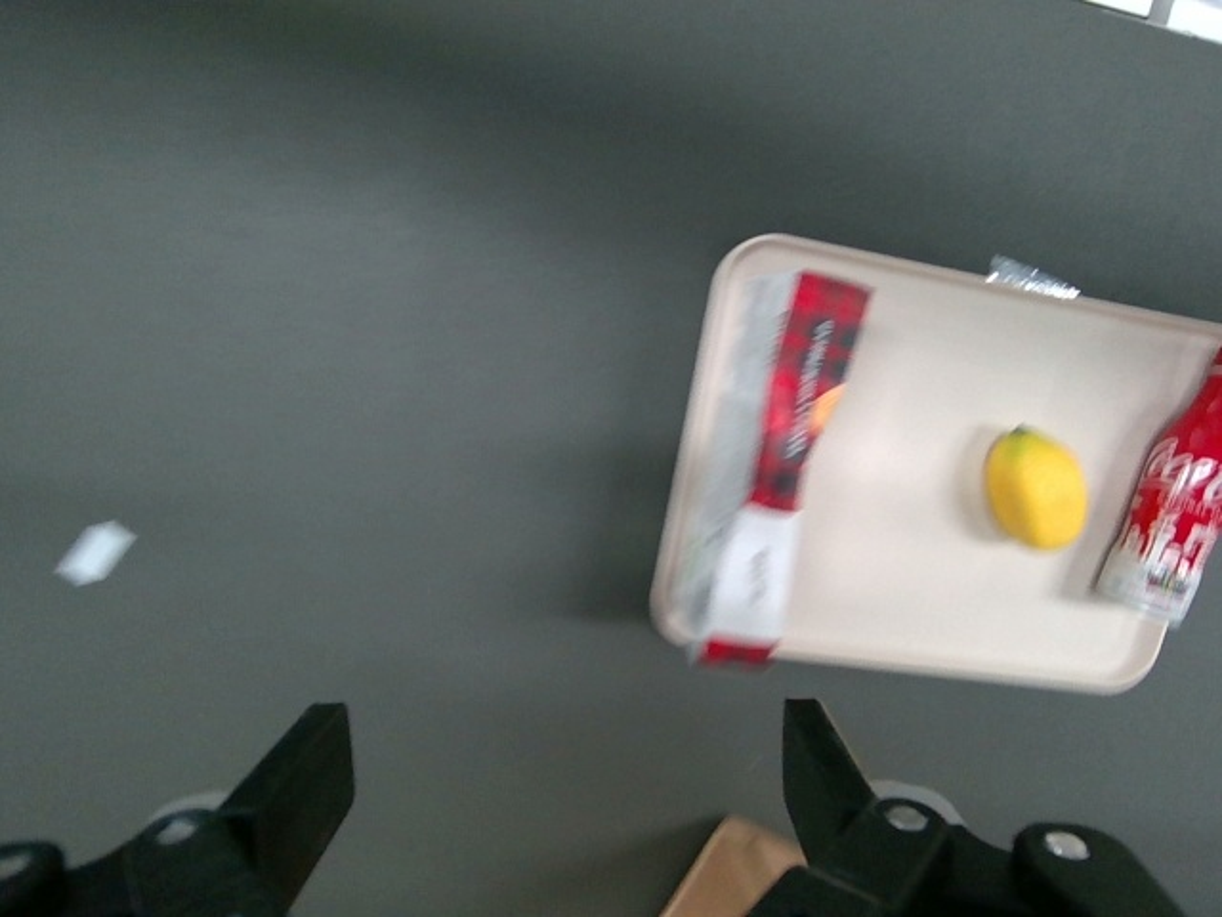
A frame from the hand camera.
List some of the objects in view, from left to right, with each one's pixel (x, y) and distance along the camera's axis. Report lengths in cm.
- small white paper piece: [100, 547]; 44.2 cm
- wooden block: [739, 860]; 50.6 cm
- red and white package: [795, 344]; 36.1 cm
- white plastic tray: [904, 566]; 50.9 cm
- yellow lemon: [1035, 488]; 46.7 cm
- red soda bottle: [1154, 566]; 50.0 cm

